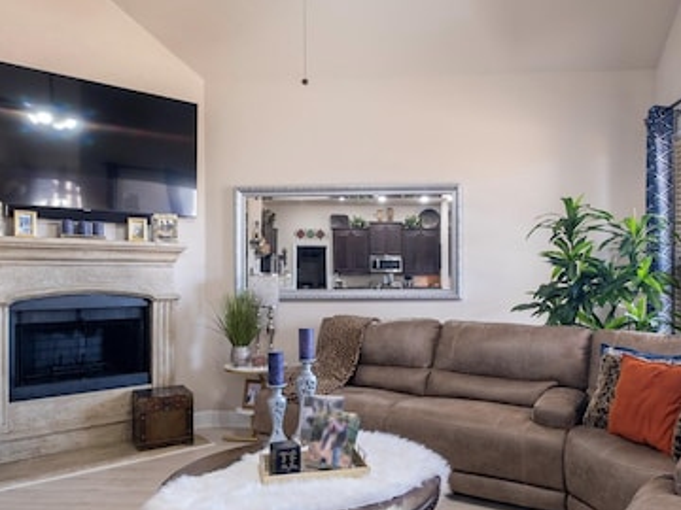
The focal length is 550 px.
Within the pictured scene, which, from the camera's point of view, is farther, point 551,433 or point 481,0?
point 481,0

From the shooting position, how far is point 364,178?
15.8ft

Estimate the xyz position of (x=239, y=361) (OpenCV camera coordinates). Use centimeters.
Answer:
(-81, 88, 448)

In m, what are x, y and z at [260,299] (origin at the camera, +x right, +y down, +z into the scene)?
(-0.65, 0.38, 4.56)

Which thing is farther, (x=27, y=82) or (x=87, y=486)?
(x=27, y=82)

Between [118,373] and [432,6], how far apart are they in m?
3.77

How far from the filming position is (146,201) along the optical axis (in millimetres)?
4639

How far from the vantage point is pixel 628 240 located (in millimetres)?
3796

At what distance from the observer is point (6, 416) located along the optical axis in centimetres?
394

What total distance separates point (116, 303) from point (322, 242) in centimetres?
174

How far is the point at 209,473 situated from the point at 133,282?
8.89 ft

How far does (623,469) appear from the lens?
2.30 m

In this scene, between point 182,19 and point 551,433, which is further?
point 182,19

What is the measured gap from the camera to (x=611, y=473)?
2.35 metres

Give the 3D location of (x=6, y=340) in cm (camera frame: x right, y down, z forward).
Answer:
(-233, 62, 399)

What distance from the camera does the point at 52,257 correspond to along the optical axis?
13.9ft

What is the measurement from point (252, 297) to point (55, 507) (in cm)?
206

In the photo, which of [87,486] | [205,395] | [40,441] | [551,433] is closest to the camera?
[551,433]

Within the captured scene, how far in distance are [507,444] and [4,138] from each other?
389 cm

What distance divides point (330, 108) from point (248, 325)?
1990 mm

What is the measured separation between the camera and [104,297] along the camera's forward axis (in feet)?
14.7

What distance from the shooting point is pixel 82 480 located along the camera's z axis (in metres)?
3.53

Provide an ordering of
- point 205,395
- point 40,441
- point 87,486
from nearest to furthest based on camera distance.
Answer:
point 87,486
point 40,441
point 205,395
